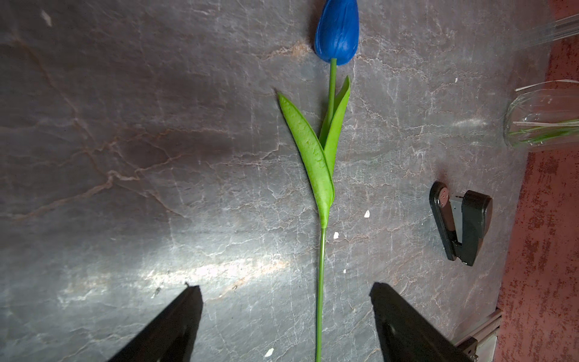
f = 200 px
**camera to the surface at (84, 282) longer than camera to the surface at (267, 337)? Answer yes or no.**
No.

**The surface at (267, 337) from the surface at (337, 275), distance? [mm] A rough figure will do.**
About 87 mm.

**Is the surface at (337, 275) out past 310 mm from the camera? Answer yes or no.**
No.

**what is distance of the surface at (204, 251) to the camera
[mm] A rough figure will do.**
About 143 mm.

